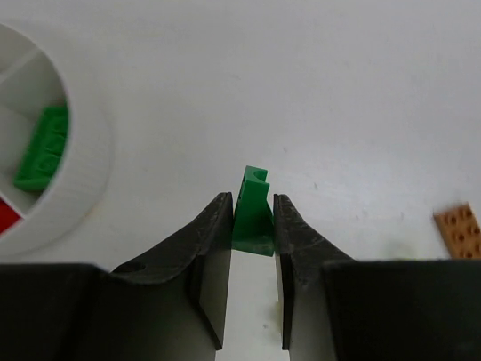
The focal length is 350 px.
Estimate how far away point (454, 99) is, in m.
0.34
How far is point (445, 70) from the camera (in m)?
0.34
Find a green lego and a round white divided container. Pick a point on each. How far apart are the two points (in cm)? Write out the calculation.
Green lego: pixel (252, 236), depth ≈ 14.5 cm
Round white divided container: pixel (20, 83), depth ≈ 21.2 cm
Difference in the image plane ≈ 16.6 cm
Depth difference = 21.2 − 14.5 = 6.7 cm
Straight-line distance = √(difference in the image plane² + depth difference²) = √(16.6² + 6.7²) = 17.9 cm
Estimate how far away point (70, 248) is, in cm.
27.5
